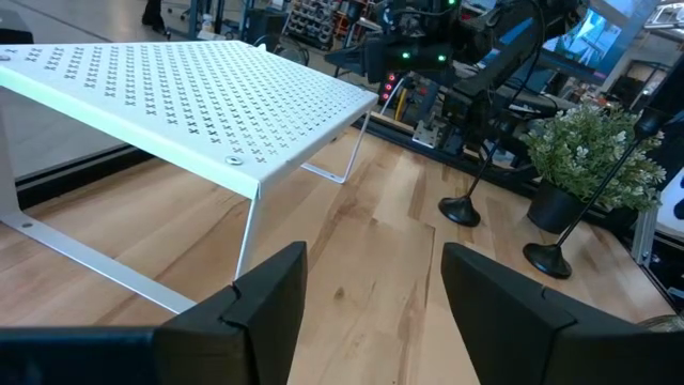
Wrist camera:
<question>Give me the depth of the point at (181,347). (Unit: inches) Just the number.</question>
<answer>1.5</answer>
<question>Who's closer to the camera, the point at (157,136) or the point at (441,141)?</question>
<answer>point at (157,136)</answer>
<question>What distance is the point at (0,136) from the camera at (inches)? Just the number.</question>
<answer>10.9</answer>
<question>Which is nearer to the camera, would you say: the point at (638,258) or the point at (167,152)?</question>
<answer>point at (167,152)</answer>
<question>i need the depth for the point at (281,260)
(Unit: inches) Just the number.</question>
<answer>3.6</answer>
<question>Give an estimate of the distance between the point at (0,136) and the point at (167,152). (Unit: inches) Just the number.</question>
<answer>7.4</answer>
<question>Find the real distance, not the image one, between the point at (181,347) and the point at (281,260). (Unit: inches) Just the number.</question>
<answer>2.0</answer>
